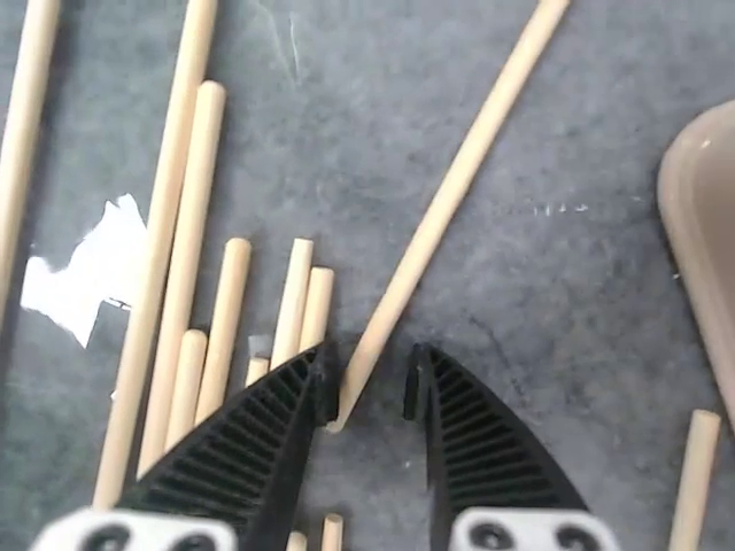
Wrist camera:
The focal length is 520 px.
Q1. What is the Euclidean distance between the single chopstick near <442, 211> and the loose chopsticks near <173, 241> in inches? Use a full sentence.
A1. In the real scene, the single chopstick near <442, 211> and the loose chopsticks near <173, 241> are separated by 2.4 in, point to point.

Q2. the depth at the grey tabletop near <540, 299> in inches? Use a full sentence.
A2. Judging by eye, the grey tabletop near <540, 299> is 4.9 in from the camera.

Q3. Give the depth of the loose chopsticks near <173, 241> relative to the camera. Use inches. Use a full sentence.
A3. The scene depth at the loose chopsticks near <173, 241> is 4.7 in.

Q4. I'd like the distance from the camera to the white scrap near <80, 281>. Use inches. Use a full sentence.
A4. From the lens, the white scrap near <80, 281> is about 4.8 in away.

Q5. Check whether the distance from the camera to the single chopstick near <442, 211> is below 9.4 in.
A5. yes

